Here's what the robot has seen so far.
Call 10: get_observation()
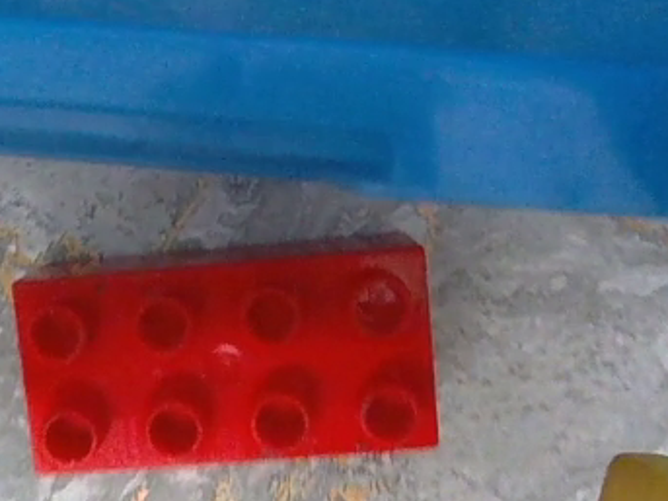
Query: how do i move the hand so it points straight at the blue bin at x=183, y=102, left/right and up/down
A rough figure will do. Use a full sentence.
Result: Aiming the tool tip at the blue bin at x=183, y=102 without moving forward requires 1 centimeter left and 5 centimeters up.
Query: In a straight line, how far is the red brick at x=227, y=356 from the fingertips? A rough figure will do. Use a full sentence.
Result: The red brick at x=227, y=356 lies roughly 3 centimeters from the fingertips.
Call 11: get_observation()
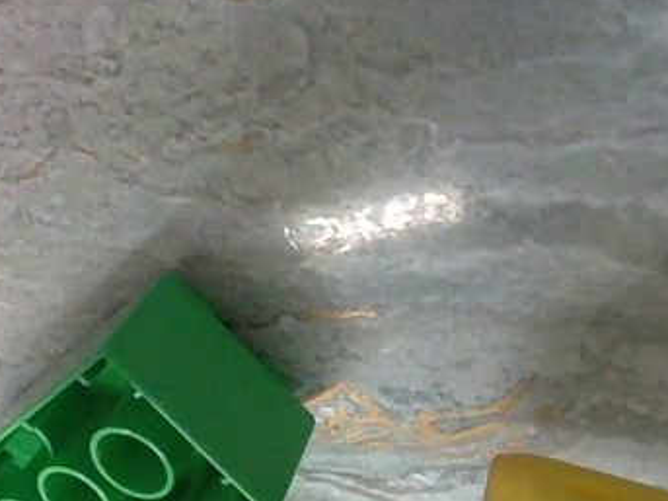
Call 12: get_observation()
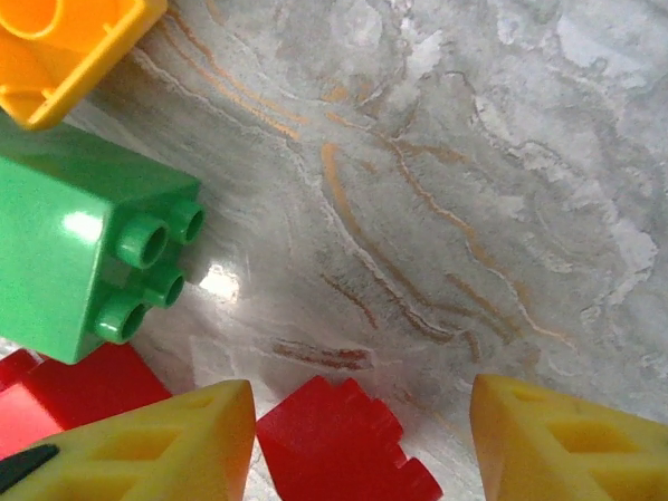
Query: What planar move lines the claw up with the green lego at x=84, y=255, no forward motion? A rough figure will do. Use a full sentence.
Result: Lining the jaws up with the green lego at x=84, y=255 requires a translation of 5 centimeters left and 4 centimeters up.
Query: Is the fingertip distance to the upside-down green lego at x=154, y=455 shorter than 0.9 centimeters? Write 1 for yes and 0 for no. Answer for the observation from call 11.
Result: 0
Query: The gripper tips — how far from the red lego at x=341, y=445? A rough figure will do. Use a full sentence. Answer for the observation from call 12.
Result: The distance separating the red lego at x=341, y=445 from the fingertips is 1 centimeter.
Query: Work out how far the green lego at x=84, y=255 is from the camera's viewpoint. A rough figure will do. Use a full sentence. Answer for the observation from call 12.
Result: Measured from the camera, the green lego at x=84, y=255 is 7 centimeters away.
